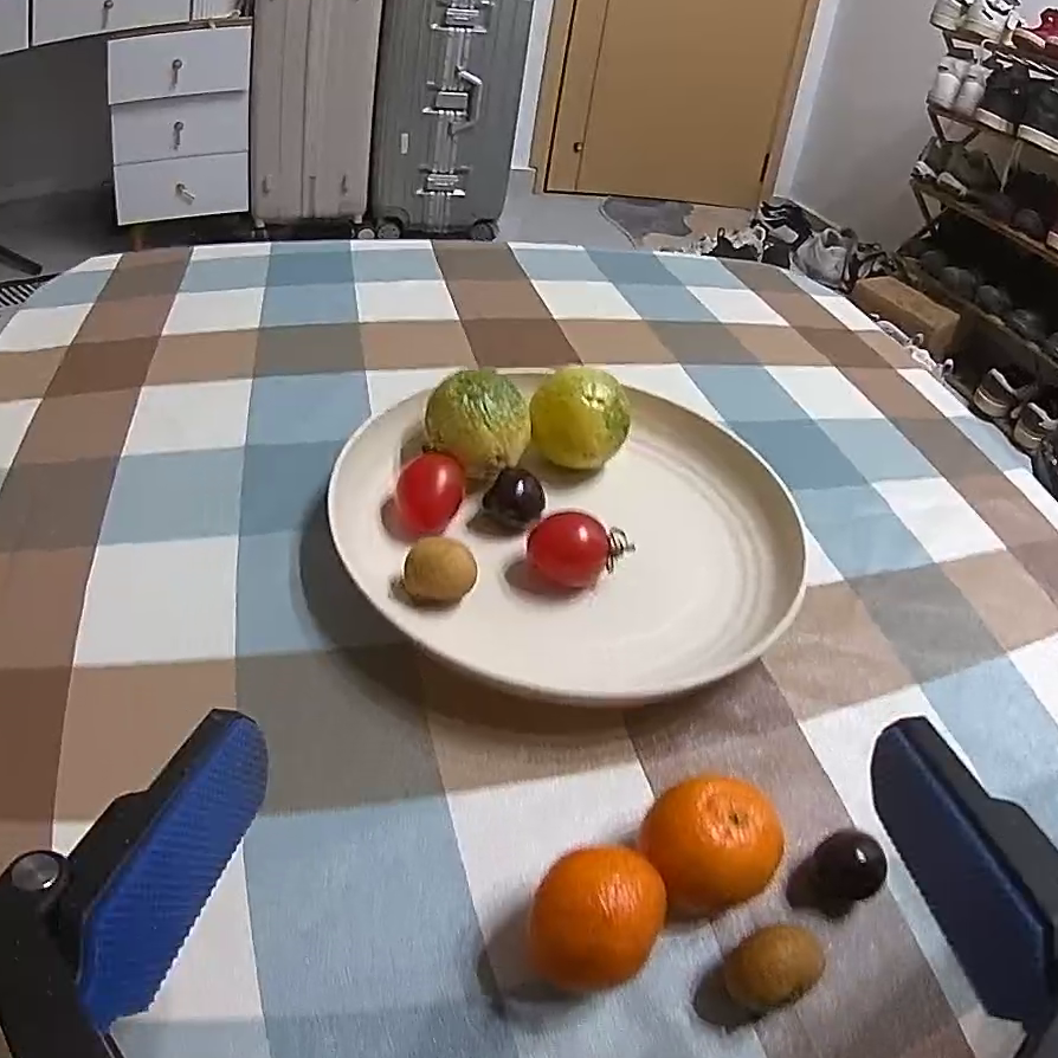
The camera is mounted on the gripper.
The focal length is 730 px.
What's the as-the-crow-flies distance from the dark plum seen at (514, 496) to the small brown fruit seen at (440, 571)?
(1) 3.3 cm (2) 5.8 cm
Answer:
2
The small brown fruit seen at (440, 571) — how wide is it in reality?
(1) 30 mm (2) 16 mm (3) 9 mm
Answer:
1
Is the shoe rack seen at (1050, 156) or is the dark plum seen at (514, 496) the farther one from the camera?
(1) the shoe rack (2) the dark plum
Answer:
1
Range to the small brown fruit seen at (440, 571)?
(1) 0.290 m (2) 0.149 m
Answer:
1
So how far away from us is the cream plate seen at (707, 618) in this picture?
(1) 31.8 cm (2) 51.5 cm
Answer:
1
